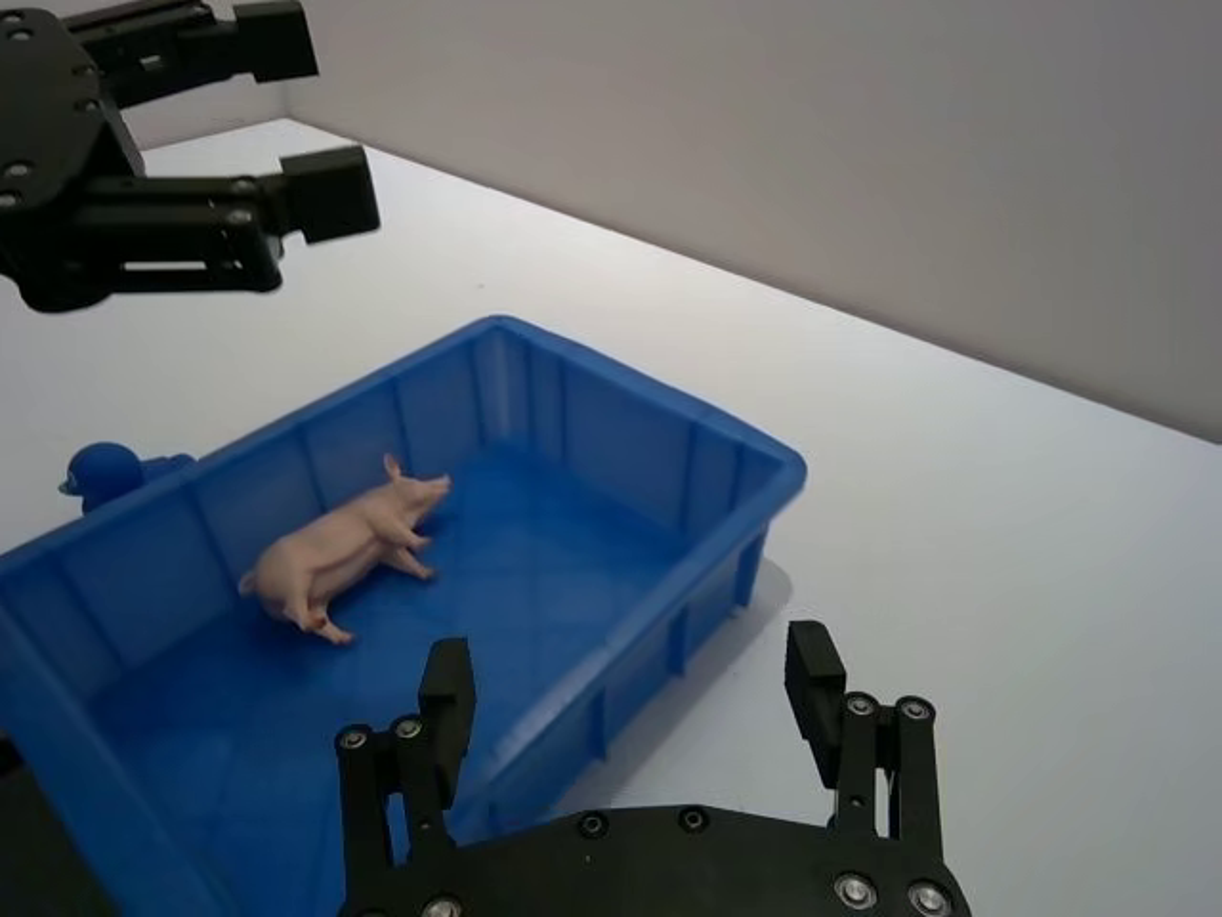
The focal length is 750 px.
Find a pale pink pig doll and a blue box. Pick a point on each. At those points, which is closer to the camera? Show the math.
Pale pink pig doll: pixel (325, 558), depth ≈ 30.0 cm
Blue box: pixel (600, 530), depth ≈ 35.5 cm
Depths: 30.0 < 35.5
Closer to the camera: pale pink pig doll
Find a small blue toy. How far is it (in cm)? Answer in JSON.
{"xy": [104, 472], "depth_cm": 32.5}
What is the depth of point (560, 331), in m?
0.50
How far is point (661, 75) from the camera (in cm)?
53.6
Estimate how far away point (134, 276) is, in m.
0.16
